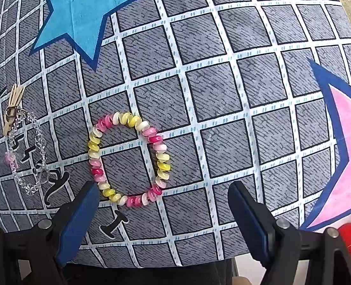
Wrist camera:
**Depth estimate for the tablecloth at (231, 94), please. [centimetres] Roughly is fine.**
15 cm

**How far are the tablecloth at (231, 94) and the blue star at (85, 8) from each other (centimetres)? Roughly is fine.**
17 cm

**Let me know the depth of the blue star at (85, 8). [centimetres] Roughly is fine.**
15 cm

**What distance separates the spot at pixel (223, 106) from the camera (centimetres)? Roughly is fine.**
15 cm

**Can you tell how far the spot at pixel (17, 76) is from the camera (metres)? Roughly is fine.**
0.16 m

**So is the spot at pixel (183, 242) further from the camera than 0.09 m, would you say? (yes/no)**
yes

